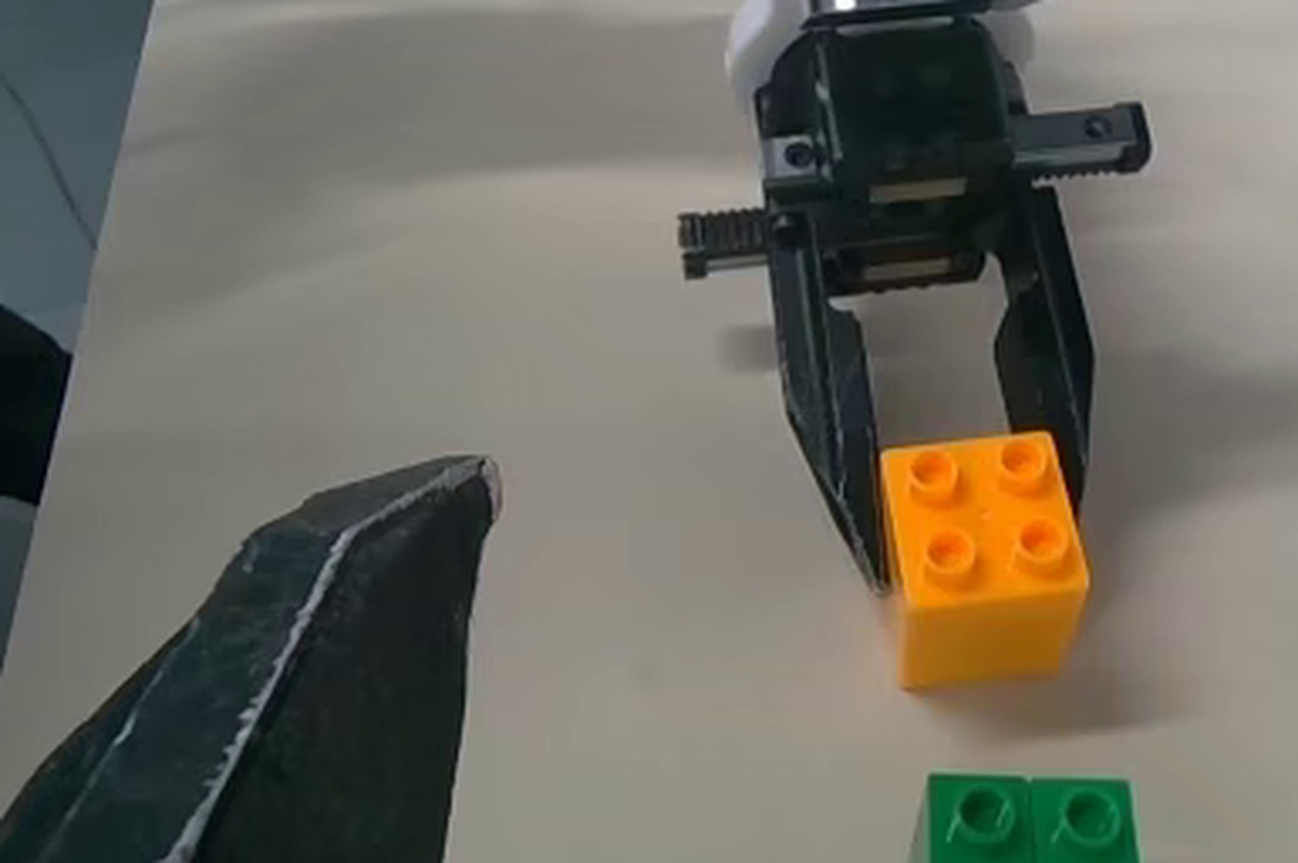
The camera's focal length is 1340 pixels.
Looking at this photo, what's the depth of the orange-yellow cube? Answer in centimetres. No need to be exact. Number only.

22

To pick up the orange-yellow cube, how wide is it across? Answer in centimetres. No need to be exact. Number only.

3

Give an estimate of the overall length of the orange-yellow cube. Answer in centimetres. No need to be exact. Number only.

4

